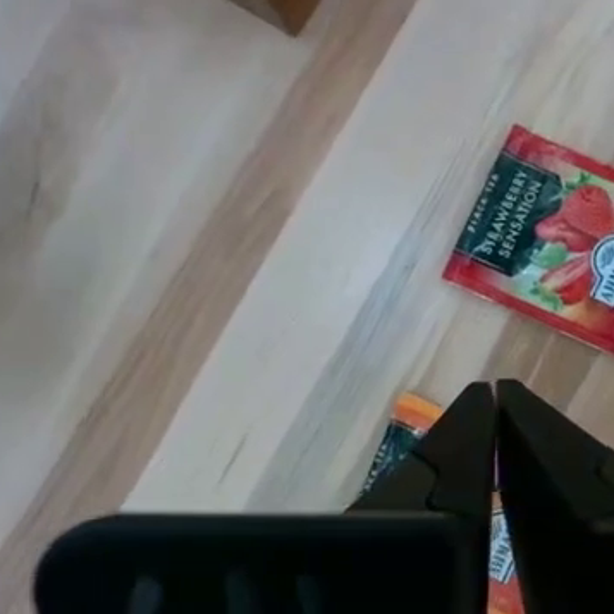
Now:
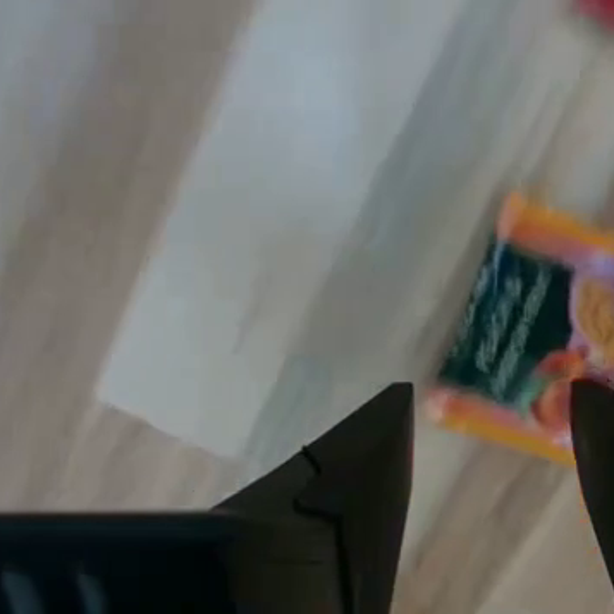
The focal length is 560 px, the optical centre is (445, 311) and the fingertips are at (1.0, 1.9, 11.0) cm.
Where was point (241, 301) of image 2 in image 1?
[226, 454]
